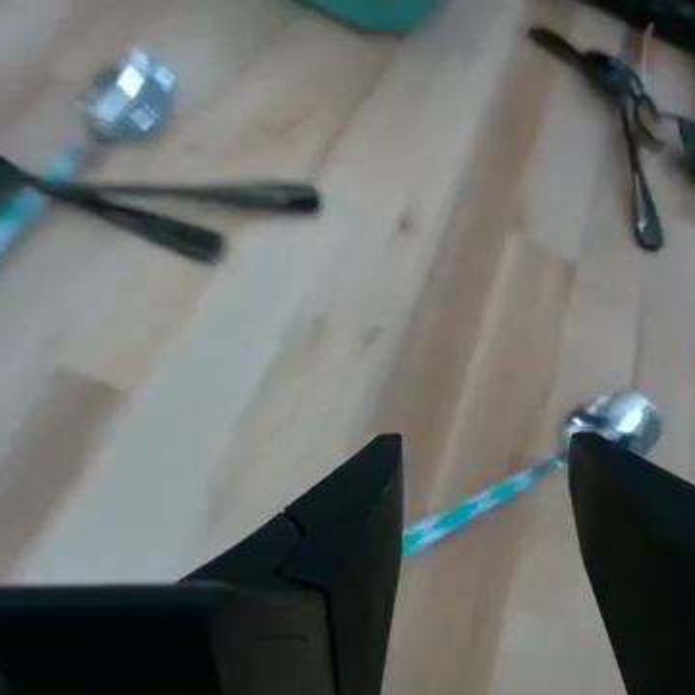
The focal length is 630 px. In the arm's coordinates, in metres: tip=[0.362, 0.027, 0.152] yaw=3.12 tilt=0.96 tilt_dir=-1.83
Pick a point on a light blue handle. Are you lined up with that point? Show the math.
Light blue handle: pixel (431, 529)
Spot straight below the gripper: (330, 621)
Error right in the picture ≈ 0.039 m
Error up in the picture ≈ 0.038 m
Picture right, in the arm's axes = (cos(yaw), sin(yaw)) = (cos(3.12), sin(3.12)) = (-1.000, 0.022)
Picture up, in the arm's axes = (-sin(yaw), cos(yaw)) = (-0.022, -1.000)
Move = error right × picture right + error up × picture up = 0.039 × (-1.000, 0.022) + 0.038 × (-0.022, -1.000) = (-0.040, -0.037) m
Target = tip + move = (0.362, 0.027) + (-0.040, -0.037) = (0.322, -0.010) m
Distance to move = √((-0.040)² + (-0.037)²) = 0.054 m
Lined up (within 0.02 m)? 0.054 ≥ 0.02, so no
